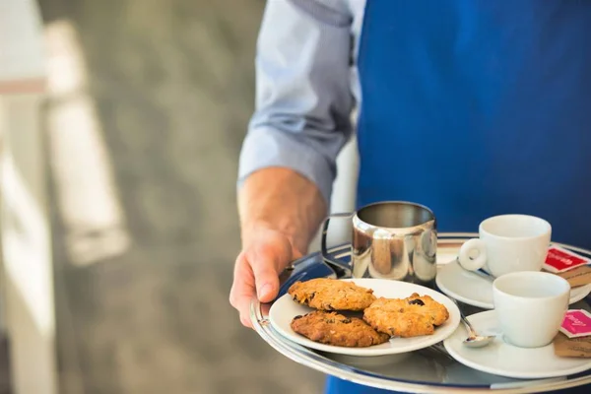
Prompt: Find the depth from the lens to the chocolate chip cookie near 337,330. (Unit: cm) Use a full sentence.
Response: From the viewpoint of this photo, the chocolate chip cookie near 337,330 is 106.1 cm away.

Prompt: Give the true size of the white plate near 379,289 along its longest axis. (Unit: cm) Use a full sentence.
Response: The estimate for the length of the white plate near 379,289 is 16.2 cm.

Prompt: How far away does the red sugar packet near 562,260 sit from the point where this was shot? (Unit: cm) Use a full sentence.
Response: The depth of the red sugar packet near 562,260 is 120.6 cm.

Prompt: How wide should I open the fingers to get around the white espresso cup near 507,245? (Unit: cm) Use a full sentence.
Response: For the white espresso cup near 507,245, the width is 5.3 cm.

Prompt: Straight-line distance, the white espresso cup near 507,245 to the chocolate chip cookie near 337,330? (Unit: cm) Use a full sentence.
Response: The white espresso cup near 507,245 and the chocolate chip cookie near 337,330 are 19.3 cm apart.

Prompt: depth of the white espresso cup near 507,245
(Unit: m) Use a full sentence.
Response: The distance between the lens and the white espresso cup near 507,245 is 1.151 m.

